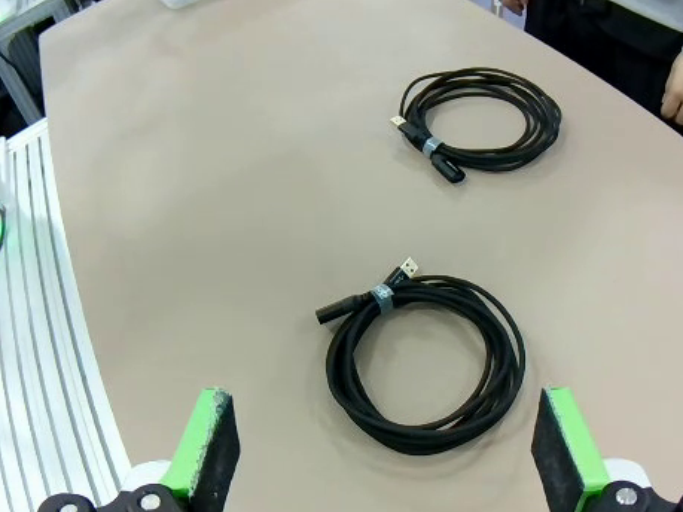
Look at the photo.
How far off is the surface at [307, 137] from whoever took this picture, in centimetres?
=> 54.3 cm
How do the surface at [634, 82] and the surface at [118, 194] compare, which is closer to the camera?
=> The surface at [118, 194]
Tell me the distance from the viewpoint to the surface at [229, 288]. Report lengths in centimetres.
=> 43.9 cm
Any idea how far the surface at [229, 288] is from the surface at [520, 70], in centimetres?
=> 40.5 cm
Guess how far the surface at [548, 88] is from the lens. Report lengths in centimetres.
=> 54.5 cm
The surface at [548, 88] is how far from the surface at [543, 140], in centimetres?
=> 11.2 cm
